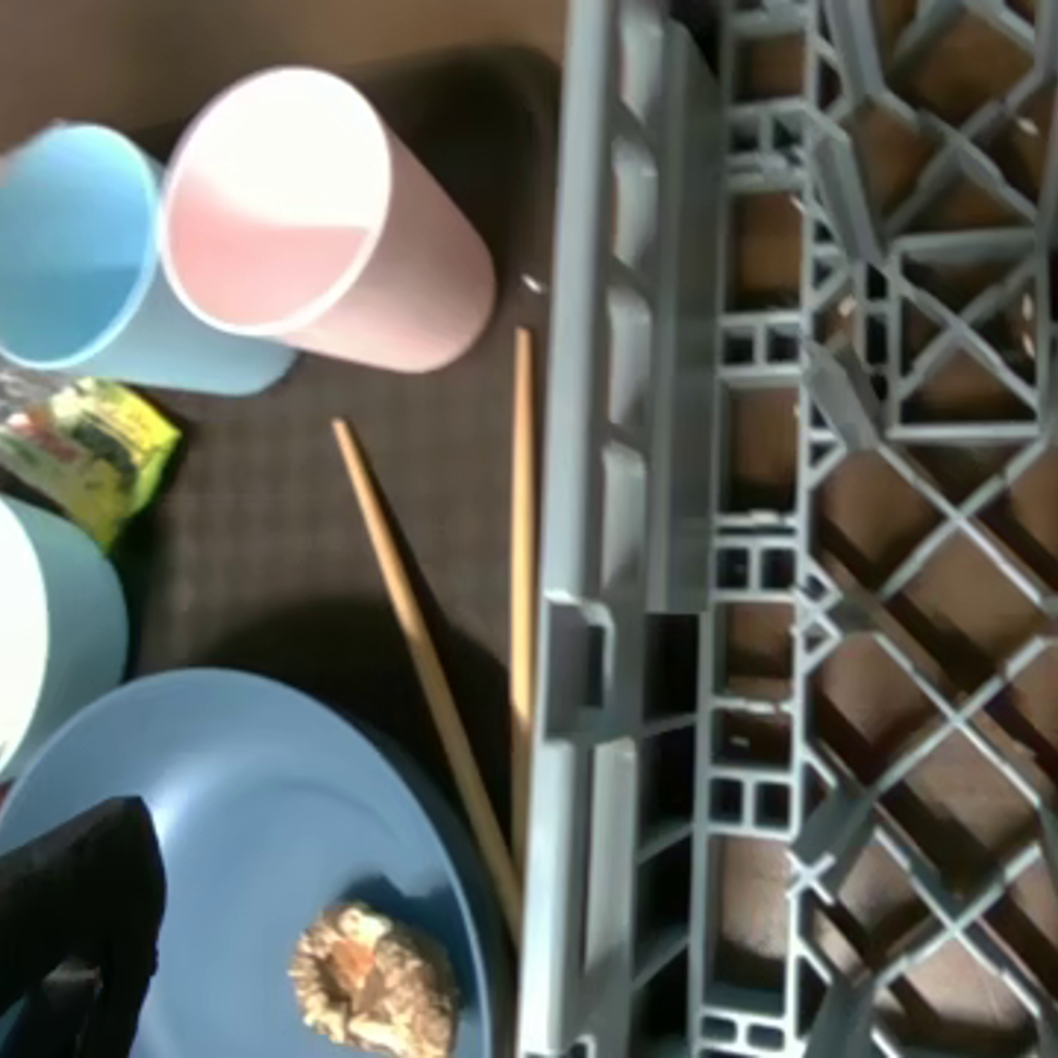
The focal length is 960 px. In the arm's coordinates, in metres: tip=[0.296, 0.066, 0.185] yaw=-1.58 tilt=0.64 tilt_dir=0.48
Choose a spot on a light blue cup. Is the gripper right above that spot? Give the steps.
Light blue cup: pixel (80, 310)
Spot straight below the gripper: (871, 728)
Offset right in the picture ≈ -0.244 m
Offset up in the picture ≈ 0.132 m
Picture right, in the arm's axes = (cos(yaw), sin(yaw)) = (cos(-1.58), sin(-1.58)) = (-0.009, -1.000)
Picture up, in the arm's axes = (-sin(yaw), cos(yaw)) = (1.000, -0.009)
Move = offset right × picture right + offset up × picture up = -0.244 × (-0.009, -1.000) + 0.132 × (1.000, -0.009) = (0.134, 0.243) m
New position = tip + move = (0.296, 0.066) + (0.134, 0.243) = (0.430, 0.309) m
Distance to move = √(0.134² + 0.243²) = 0.277 m
Lined up (within 0.02 m)? 0.277 ≥ 0.02, so no
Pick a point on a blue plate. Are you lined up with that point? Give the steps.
Blue plate: pixel (301, 821)
Spot straight below the gripper: (871, 728)
Offset right in the picture ≈ -0.196 m
Offset up in the picture ≈ -0.039 m
Picture right, in the arm's axes = (cos(yaw), sin(yaw)) = (cos(-1.58), sin(-1.58)) = (-0.009, -1.000)
Picture up, in the arm's axes = (-sin(yaw), cos(yaw)) = (1.000, -0.009)
Move = offset right × picture right + offset up × picture up = -0.196 × (-0.009, -1.000) + (-0.039) × (1.000, -0.009) = (-0.037, 0.196) m
New position = tip + move = (0.296, 0.066) + (-0.037, 0.196) = (0.259, 0.262) m
Distance to move = √((-0.037)² + 0.196²) = 0.199 m
Lined up (within 0.02 m)? 0.199 ≥ 0.02, so no
